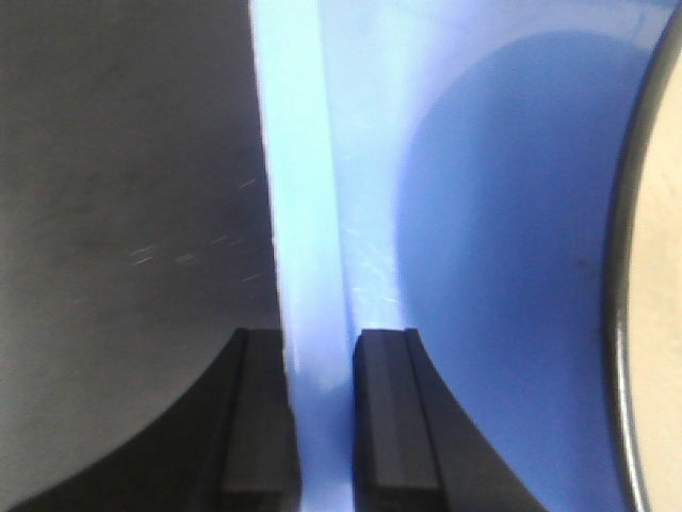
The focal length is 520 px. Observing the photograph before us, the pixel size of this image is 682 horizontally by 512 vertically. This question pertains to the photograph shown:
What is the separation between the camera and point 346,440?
9.6 cm

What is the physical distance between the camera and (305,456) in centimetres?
9.3

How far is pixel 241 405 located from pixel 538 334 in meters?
0.14

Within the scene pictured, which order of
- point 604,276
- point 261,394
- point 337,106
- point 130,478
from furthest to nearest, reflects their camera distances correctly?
point 337,106
point 604,276
point 261,394
point 130,478

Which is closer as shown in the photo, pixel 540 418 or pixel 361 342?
pixel 361 342

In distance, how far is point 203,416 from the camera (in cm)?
7.5

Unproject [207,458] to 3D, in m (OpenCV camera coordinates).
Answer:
(-0.015, 0.028, 0.066)

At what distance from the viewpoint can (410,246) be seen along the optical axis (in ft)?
0.60

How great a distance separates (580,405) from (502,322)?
0.04 meters

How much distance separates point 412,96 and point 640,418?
0.12 meters

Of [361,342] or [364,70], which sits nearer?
[361,342]

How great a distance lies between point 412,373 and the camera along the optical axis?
0.09 m

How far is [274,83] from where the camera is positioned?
0.10 m

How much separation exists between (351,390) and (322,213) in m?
0.04

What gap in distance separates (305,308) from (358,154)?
93mm

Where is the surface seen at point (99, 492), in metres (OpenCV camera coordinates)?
(-0.026, 0.029, 0.060)

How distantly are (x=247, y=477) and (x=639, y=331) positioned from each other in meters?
0.14

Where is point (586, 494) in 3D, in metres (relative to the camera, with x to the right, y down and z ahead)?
(0.084, 0.085, 0.172)

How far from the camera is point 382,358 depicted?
0.09m

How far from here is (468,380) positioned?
183 millimetres

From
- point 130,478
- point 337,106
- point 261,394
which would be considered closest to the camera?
point 130,478

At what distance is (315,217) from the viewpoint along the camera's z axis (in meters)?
0.11

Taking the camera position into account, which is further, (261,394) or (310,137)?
(310,137)
